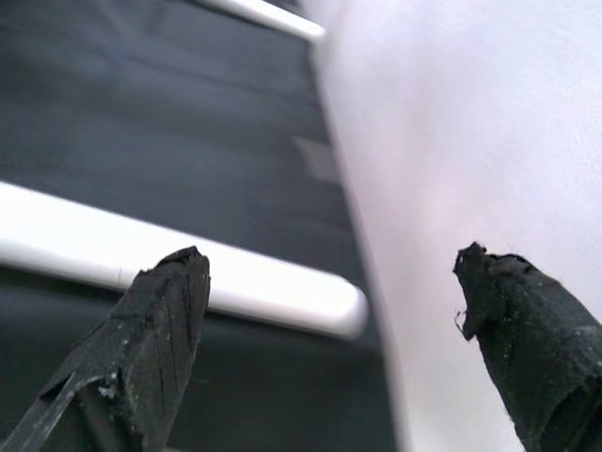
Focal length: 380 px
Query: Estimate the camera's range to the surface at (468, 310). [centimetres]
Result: 9.5 centimetres from the camera.
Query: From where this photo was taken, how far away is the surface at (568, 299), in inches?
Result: Approximately 2.9 inches.
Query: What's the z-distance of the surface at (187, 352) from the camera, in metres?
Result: Close to 0.088 metres.
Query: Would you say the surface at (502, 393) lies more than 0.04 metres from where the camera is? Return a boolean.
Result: True
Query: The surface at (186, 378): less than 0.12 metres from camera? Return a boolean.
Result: True
